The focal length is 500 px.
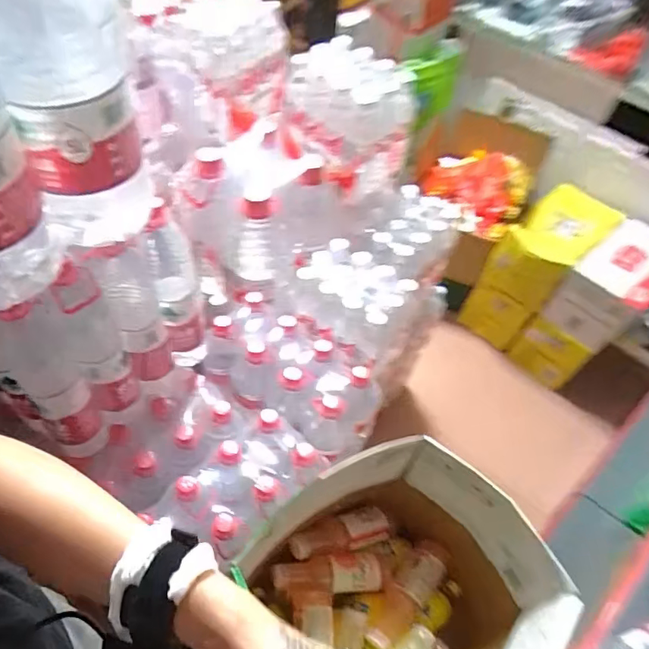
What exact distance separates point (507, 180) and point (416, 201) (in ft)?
2.149

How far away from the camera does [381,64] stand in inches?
46.35

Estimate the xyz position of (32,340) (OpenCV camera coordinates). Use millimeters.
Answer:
(-423, 23, 682)

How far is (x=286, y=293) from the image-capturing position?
1.143 m

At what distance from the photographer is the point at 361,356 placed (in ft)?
3.528

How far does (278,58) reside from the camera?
51.40 inches

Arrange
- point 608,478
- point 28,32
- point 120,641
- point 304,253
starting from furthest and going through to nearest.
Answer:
point 608,478
point 304,253
point 28,32
point 120,641

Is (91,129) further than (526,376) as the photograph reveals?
No

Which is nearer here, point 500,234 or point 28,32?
point 28,32

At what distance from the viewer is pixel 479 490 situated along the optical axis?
70.6cm

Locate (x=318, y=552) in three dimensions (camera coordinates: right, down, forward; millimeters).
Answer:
(-10, 385, 785)

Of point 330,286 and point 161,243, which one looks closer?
point 161,243

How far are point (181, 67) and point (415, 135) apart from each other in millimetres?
984

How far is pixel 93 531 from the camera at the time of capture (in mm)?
285

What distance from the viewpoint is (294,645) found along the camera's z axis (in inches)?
10.15

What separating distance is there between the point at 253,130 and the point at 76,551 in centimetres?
105.2

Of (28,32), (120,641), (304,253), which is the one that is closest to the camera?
(120,641)

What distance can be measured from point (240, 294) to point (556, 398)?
1227mm

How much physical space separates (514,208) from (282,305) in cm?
99.3

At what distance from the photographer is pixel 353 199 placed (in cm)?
123.1

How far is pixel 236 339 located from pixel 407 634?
649 mm

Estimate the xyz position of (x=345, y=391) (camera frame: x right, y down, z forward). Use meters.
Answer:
(0.036, 0.136, 0.966)

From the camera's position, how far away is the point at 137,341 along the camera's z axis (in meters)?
0.772
